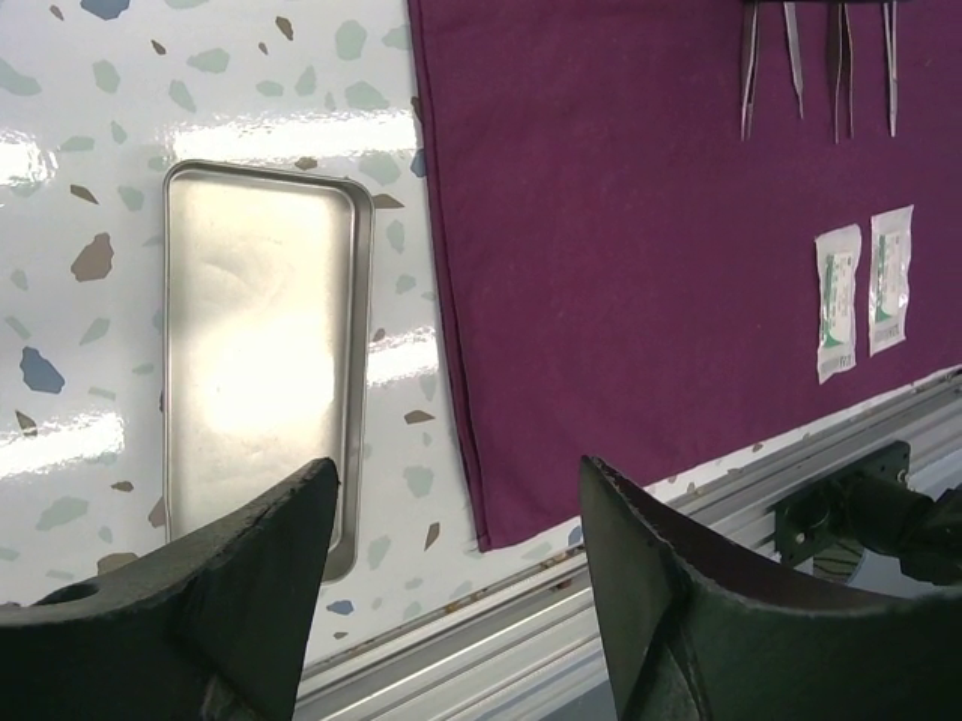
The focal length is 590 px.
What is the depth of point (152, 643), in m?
0.06
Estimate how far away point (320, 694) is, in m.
0.34
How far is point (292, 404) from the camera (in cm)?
29.9
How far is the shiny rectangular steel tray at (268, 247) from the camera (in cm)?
28.0
